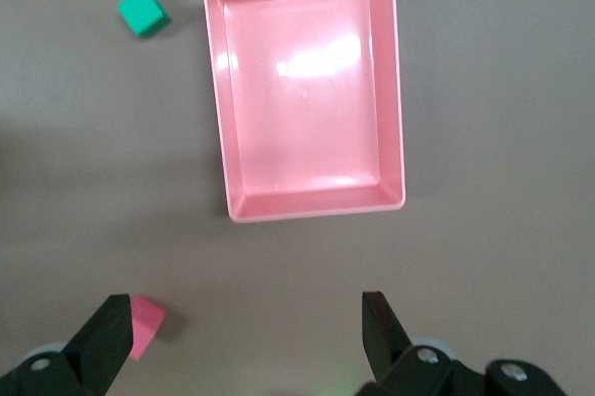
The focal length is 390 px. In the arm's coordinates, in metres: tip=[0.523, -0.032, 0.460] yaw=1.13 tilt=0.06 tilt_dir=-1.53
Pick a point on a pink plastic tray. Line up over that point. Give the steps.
Pink plastic tray: pixel (388, 94)
Going straight down, the gripper lands at: (279, 150)
Offset right in the picture ≈ 0.153 m
Offset up in the picture ≈ 0.086 m
Picture right, in the arm's axes = (cos(yaw), sin(yaw)) = (cos(1.13), sin(1.13)) = (0.427, 0.904)
Picture up, in the arm's axes = (-sin(yaw), cos(yaw)) = (-0.904, 0.427)
Move = offset right × picture right + offset up × picture up = 0.153 × (0.427, 0.904) + 0.086 × (-0.904, 0.427) = (-0.012, 0.175) m
New position = tip + move = (0.523, -0.032) + (-0.012, 0.175) = (0.511, 0.143) m
Distance to move = √((-0.012)² + 0.175²) = 0.175 m
Already lined up (within 0.02 m)? 0.175 ≥ 0.02, so no
